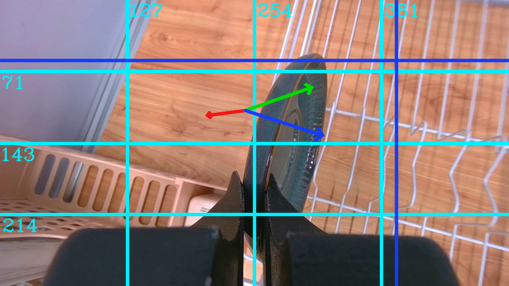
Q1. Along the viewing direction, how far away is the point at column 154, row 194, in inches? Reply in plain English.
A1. The camera sees the point at column 154, row 194 at a depth of 13.6 inches.

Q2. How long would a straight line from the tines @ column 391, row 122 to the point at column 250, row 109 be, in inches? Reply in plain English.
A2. A straight line from the tines @ column 391, row 122 to the point at column 250, row 109 would be 7.2 inches long.

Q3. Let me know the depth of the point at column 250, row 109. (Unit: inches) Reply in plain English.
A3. The depth at the point at column 250, row 109 is 13.8 inches.

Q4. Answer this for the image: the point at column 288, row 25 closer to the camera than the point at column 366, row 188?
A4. Nope

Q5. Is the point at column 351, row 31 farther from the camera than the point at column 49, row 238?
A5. Yep

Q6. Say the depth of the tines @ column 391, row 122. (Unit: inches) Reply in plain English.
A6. The estimated depth of the tines @ column 391, row 122 from the camera is 12.9 inches.

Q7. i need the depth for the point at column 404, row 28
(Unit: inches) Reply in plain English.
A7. The z-distance from the camera to the point at column 404, row 28 is 13.7 inches.

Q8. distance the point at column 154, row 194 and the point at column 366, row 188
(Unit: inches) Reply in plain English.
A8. distance from the point at column 154, row 194 to the point at column 366, row 188 is roughly 10.8 inches

